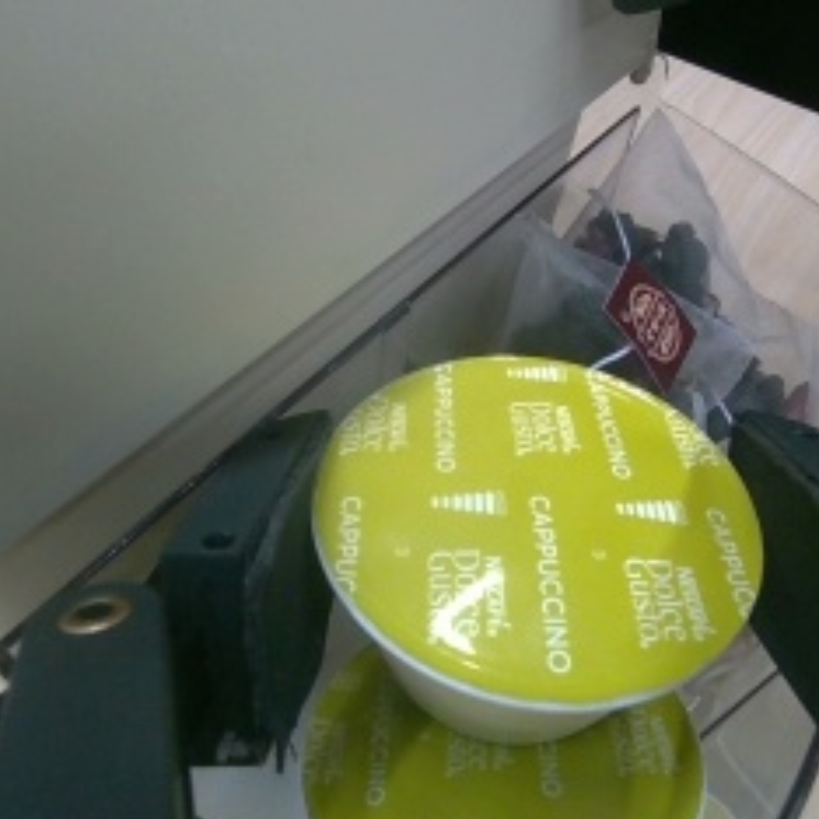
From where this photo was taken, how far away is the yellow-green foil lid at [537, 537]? That's 7.8 centimetres.
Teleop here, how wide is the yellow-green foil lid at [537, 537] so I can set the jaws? Just about 4.8 centimetres.
